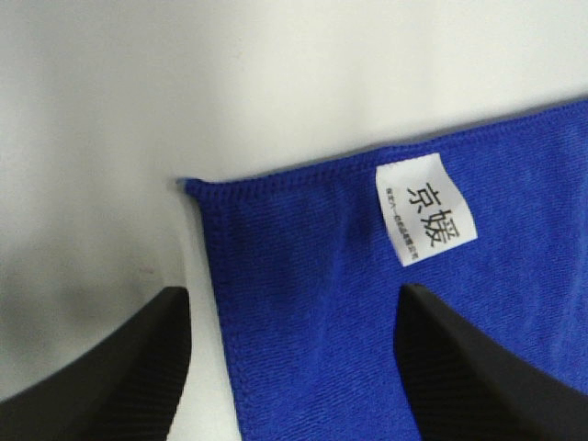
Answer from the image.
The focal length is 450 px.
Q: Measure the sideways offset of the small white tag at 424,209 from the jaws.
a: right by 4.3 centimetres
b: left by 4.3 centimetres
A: a
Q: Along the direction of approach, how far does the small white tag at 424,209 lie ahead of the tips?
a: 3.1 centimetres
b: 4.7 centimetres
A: a
